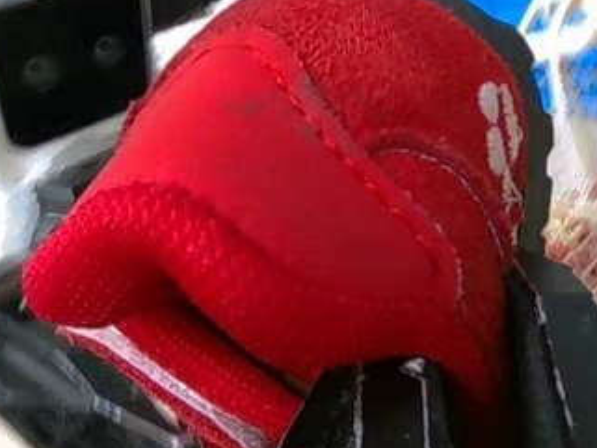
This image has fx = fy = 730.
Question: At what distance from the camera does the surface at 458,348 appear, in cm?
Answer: 6.8 cm

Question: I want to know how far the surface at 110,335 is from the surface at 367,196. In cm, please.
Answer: 3.2 cm

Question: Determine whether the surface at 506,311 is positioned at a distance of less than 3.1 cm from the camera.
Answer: no

